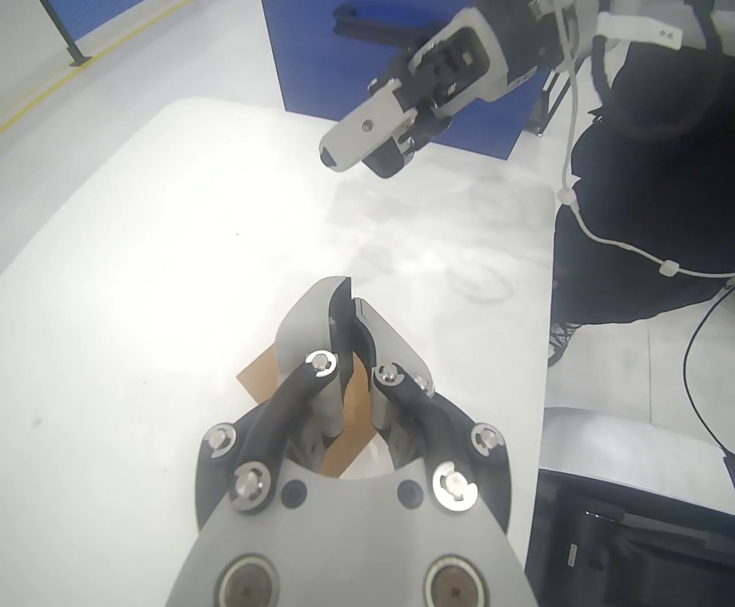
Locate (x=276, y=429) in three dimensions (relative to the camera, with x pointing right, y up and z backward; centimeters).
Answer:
(-2.1, -3.3, -7.1)

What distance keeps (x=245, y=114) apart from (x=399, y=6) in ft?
0.834

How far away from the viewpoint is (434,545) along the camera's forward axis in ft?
0.166

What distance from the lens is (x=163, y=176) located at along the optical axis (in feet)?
1.154

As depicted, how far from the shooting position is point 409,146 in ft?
0.768

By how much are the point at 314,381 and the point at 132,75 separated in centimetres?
286.1

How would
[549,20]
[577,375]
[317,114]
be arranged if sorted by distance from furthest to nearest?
[577,375] → [317,114] → [549,20]

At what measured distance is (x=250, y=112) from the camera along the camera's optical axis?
409 millimetres

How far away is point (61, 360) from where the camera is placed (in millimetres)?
248

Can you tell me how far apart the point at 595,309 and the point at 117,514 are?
36.34 inches

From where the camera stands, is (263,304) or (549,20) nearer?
(549,20)

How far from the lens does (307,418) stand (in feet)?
0.259

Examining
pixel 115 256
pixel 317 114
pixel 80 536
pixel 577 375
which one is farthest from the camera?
pixel 577 375

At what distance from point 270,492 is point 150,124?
554 mm

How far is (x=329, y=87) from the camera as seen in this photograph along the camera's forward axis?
399mm

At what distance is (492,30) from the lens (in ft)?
0.444

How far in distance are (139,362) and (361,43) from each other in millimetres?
449

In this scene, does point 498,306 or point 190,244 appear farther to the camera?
point 190,244

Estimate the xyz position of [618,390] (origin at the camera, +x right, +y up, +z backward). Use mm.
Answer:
(884, -294, -876)

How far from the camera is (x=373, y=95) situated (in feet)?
0.455

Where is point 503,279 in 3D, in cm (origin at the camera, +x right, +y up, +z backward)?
(15.3, 2.5, -28.3)

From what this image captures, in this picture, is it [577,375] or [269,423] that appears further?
[577,375]

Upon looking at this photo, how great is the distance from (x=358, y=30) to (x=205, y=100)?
0.271 m
